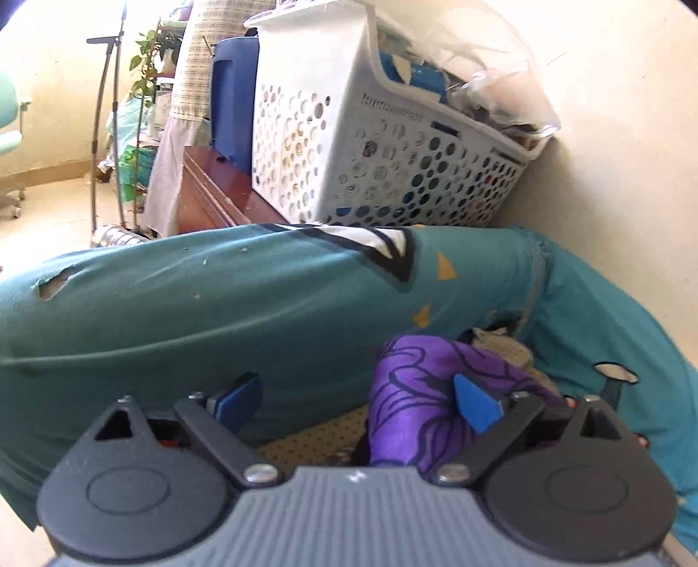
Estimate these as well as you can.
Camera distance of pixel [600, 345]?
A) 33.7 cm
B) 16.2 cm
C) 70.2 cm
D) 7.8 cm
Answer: A)
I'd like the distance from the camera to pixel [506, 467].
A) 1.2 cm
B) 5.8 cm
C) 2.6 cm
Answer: B)
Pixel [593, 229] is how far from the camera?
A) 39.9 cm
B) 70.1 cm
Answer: A)
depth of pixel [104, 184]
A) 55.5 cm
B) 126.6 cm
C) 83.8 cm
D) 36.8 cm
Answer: B)
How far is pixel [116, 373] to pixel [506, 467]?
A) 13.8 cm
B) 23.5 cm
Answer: A)
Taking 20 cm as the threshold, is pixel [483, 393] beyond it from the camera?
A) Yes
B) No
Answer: B)
